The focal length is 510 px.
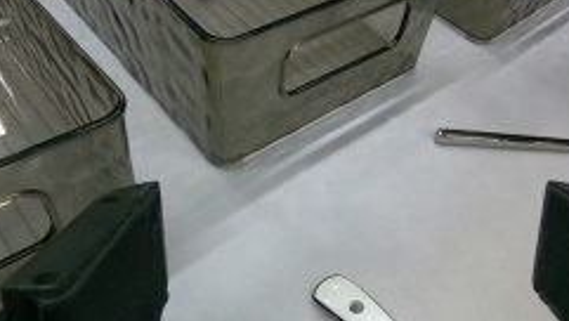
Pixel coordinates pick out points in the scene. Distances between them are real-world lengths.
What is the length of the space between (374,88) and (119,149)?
0.542 ft

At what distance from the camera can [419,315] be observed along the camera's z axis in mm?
211

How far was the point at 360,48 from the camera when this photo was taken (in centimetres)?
32.2

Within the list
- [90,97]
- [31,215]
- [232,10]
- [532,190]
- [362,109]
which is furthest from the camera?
[232,10]

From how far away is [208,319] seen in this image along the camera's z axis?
202mm

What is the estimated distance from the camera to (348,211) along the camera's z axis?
243 millimetres

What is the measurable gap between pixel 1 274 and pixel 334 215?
136 mm

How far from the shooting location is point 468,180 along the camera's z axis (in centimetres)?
26.2

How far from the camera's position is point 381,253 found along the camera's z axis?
22.9 cm

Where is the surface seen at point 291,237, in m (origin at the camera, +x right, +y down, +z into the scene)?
(0.004, 0.035, 0.231)

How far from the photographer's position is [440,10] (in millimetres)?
352

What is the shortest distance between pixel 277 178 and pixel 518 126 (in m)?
0.149

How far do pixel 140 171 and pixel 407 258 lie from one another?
0.432 ft

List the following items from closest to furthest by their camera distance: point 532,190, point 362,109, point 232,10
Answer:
1. point 532,190
2. point 362,109
3. point 232,10

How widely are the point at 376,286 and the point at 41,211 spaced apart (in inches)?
5.88

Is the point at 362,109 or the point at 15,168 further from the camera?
the point at 362,109

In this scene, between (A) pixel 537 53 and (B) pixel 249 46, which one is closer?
(B) pixel 249 46

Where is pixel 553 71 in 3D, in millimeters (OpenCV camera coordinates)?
(178, -59, 330)

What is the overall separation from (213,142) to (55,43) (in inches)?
3.03

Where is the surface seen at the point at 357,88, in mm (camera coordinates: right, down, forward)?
(41, -40, 283)

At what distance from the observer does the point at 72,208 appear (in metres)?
0.181

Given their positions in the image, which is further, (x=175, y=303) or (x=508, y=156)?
(x=508, y=156)

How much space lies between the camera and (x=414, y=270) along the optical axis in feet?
0.738
